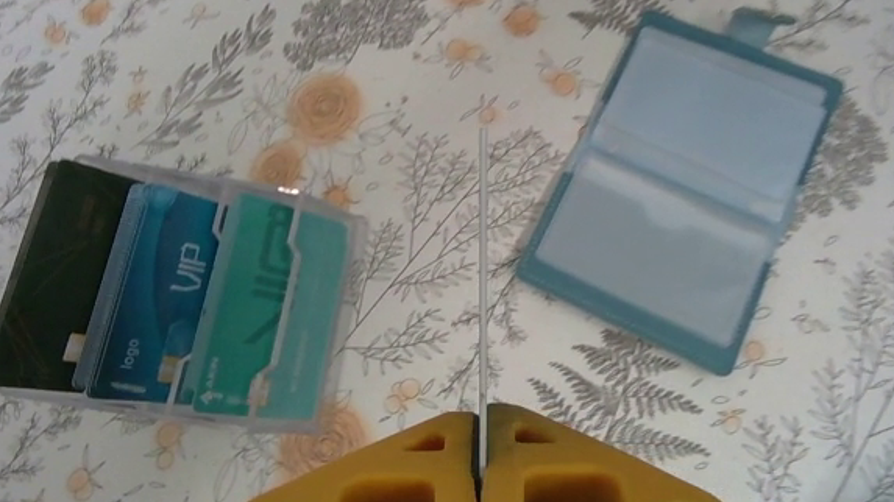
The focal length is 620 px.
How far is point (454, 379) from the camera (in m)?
0.286
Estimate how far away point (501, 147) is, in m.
0.314
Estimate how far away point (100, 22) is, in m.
0.363
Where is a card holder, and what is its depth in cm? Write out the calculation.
Location: (663, 226)
Opposite edges: (581, 143), (786, 230)
Size in the image = √((786 - 581)² + (230 - 143)²) = 223 px
Physical size ≈ 10.4 cm
Distance = focal length · physical size / size in the image = 620 · 10.4 / 223 = 28.9 cm
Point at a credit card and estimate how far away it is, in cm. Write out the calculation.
Location: (49, 296)
Opposite edges: (24, 387), (87, 167)
Size in the image = √((87 - 24)² + (387 - 167)²) = 229 px
Physical size ≈ 9.1 cm
Distance = focal length · physical size / size in the image = 620 · 9.1 / 229 = 24.6 cm
